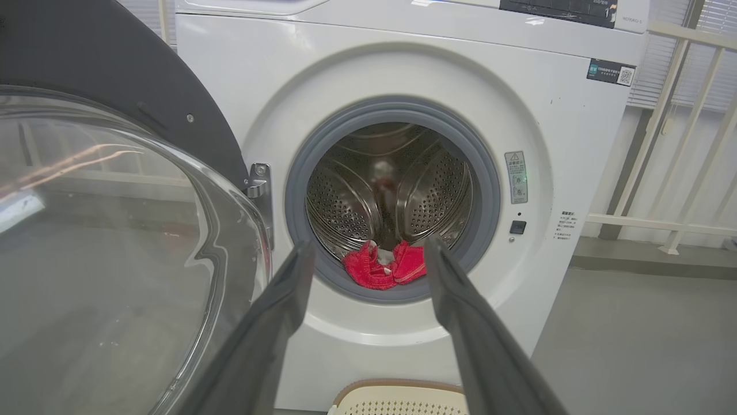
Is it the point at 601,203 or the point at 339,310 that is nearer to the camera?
the point at 339,310

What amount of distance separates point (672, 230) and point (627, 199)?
0.282 metres

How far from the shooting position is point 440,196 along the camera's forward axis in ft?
2.386

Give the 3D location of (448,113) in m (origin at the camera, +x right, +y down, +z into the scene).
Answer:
(0.109, -0.120, 0.378)

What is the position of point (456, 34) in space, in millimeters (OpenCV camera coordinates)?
(106, -203, 332)

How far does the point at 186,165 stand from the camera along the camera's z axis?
21.7 centimetres

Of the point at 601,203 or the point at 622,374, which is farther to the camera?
the point at 601,203

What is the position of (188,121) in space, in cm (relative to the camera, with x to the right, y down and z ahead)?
(-16.5, -7.4, 25.0)

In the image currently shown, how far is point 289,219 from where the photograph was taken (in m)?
0.430

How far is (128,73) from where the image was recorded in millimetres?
196

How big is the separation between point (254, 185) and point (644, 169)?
1649 mm

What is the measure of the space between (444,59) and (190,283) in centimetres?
39.6

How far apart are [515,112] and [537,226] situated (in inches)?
7.21

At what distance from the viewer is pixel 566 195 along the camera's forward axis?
400mm

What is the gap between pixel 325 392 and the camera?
0.534 meters

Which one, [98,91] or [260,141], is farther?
[260,141]

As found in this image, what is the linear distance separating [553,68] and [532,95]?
0.041 meters

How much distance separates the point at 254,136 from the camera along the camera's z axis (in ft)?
1.238

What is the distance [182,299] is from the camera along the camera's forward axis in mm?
292

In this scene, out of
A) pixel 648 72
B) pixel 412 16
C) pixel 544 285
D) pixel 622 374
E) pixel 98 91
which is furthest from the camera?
pixel 648 72

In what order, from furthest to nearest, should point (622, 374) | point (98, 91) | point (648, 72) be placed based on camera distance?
point (648, 72)
point (622, 374)
point (98, 91)

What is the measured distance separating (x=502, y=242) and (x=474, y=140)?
0.576 feet

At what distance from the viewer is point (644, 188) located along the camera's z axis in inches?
49.48
